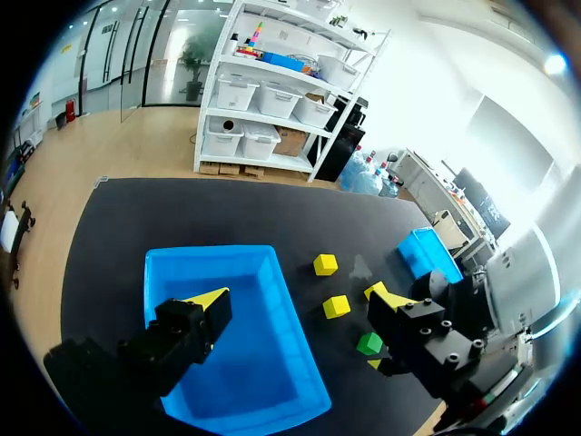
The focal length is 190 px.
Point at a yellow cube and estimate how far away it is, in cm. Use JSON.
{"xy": [325, 262], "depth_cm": 32.7}
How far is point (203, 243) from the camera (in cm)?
28.8
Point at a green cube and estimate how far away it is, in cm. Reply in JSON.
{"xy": [369, 344], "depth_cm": 24.5}
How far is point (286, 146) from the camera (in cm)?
166.9
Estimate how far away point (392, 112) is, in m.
2.209
